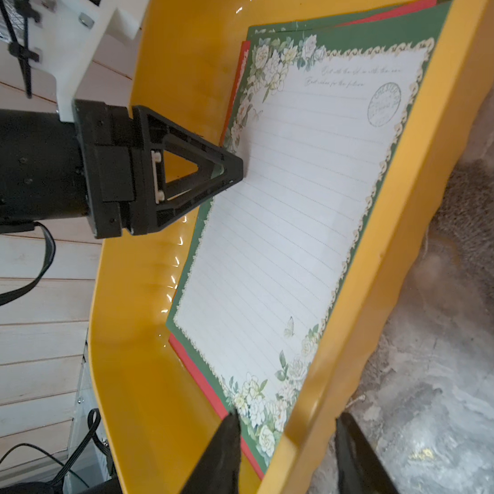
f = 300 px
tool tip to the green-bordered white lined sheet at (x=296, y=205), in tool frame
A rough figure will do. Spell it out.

Right zero inches; up one inch; forward five inches

